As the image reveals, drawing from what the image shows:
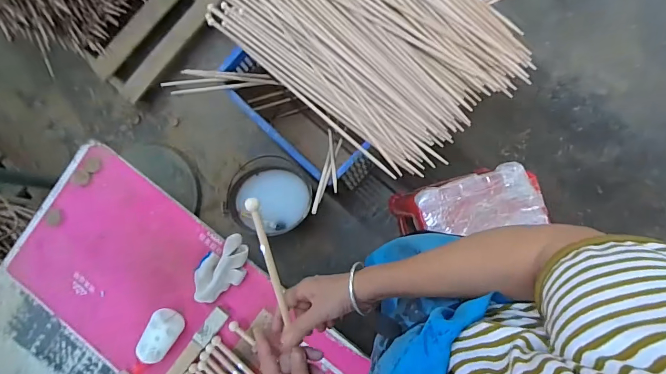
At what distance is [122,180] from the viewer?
0.790 m

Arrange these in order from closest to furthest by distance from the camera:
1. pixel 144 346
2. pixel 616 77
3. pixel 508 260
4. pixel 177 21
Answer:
pixel 508 260 < pixel 144 346 < pixel 616 77 < pixel 177 21

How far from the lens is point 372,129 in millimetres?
964

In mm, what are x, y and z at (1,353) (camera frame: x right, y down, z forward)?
(-765, 386, 853)

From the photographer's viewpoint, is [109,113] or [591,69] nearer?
[591,69]

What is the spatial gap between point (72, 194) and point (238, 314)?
0.444 m

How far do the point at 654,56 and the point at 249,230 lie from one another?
4.836ft

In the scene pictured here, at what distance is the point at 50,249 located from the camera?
2.635ft

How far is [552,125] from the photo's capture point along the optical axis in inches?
50.97

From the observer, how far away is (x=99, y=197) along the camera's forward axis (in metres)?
0.798

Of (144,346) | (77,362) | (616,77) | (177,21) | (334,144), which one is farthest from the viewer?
(177,21)

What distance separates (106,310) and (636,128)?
1601 millimetres

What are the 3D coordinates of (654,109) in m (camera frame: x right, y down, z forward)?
(1.040, -0.248, 1.221)

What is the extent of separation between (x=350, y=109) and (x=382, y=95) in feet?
0.285

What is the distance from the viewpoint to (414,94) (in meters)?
0.956

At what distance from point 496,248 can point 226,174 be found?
122.9 cm

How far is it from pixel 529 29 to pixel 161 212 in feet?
4.387

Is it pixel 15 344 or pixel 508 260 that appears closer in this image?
pixel 508 260

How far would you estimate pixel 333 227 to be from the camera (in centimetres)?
137.7

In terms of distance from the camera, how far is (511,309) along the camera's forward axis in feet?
1.217

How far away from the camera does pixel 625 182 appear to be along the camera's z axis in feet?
4.006

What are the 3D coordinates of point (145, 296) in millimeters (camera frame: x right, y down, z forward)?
(-406, 238, 805)

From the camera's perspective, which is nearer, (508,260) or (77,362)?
(508,260)
